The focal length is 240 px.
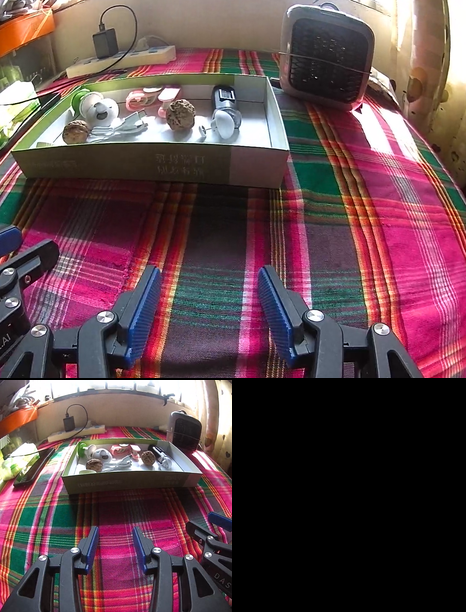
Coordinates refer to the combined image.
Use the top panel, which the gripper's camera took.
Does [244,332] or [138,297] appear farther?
[244,332]

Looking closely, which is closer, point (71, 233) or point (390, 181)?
point (71, 233)

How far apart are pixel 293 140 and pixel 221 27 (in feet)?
1.39

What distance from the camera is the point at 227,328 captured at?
102 mm

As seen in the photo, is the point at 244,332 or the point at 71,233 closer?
the point at 244,332

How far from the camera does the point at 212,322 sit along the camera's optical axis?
10.4 centimetres

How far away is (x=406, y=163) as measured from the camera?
0.714 ft

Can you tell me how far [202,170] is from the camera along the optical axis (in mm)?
152

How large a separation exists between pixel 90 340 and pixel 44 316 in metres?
0.08

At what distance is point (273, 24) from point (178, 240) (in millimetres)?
544

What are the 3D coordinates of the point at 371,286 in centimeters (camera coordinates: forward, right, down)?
(12.0, 8.9, 5.8)

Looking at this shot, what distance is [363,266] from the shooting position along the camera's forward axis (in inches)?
5.10

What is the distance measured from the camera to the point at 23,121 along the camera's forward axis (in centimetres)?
28.0

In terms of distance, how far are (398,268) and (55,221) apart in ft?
0.83

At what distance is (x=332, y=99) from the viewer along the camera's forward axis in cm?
26.7

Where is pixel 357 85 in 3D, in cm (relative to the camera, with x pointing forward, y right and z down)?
(24.3, 15.6, -13.1)

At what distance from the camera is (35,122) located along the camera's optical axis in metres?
0.25
